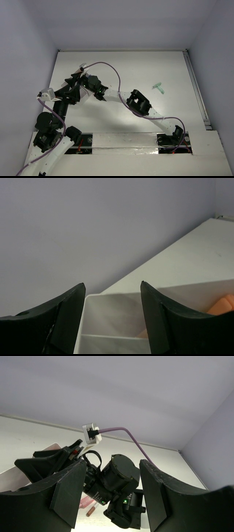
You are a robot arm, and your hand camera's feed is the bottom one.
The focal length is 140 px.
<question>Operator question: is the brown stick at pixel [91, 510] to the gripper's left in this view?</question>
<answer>yes</answer>
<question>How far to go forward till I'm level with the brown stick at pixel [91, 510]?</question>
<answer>4cm</answer>
